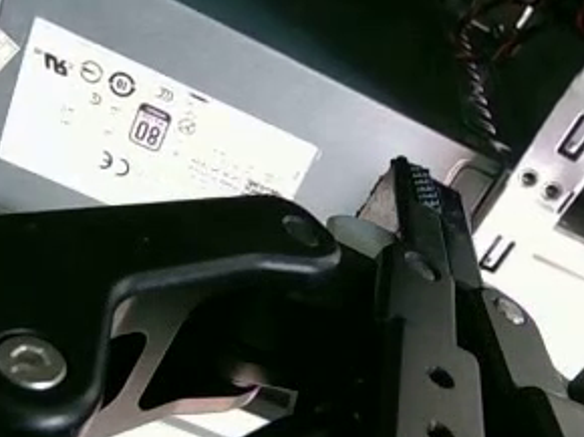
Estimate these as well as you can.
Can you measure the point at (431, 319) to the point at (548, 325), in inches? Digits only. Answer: 13.2
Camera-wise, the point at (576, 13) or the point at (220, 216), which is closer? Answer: point at (220, 216)
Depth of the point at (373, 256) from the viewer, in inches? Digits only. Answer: 5.0
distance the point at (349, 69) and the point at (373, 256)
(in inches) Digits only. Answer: 3.9
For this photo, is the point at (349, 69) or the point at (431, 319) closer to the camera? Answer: point at (431, 319)
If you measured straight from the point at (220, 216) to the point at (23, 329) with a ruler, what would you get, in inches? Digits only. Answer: 1.5
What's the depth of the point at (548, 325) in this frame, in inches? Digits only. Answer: 16.4
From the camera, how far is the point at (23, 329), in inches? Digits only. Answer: 3.1
